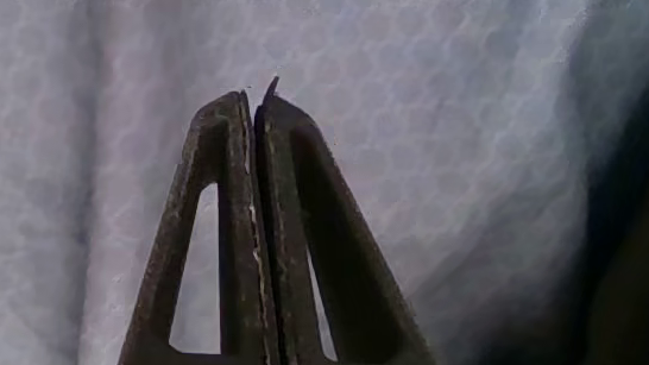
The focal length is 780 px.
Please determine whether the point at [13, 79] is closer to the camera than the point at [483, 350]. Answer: Yes
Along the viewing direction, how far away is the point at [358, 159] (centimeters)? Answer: Close to 17.7 cm.
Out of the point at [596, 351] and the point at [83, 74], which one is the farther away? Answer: I'd go with the point at [596, 351].
